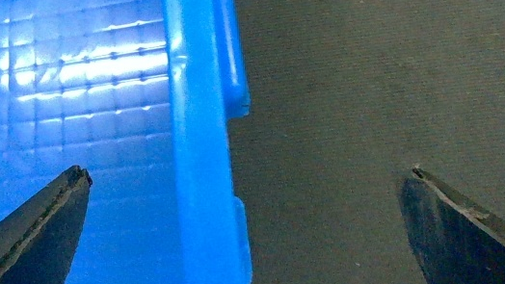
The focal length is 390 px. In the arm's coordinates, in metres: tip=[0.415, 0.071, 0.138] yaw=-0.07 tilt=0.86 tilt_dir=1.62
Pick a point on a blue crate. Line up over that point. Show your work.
Blue crate: at (66, 38)
Spot straight below the gripper: (241, 178)
Gap right in the image: about -0.143 m
Gap up in the image: about 0.121 m
Image right, in the arm's axes = (cos(yaw), sin(yaw)) = (cos(-0.07), sin(-0.07)) = (0.998, -0.070)
Image up, in the arm's axes = (-sin(yaw), cos(yaw)) = (0.070, 0.998)
Move = gap right * image right + gap up * image up = -0.143 * (0.998, -0.070) + 0.121 * (0.070, 0.998) = (-0.134, 0.131) m
Target = tip + move = (0.415, 0.071) + (-0.134, 0.131) = (0.281, 0.202) m
Distance to move = sqrt((-0.134)^2 + 0.131^2) = 0.187 m
Lined up already (within 0.02 m)? 0.187 >= 0.02, so no
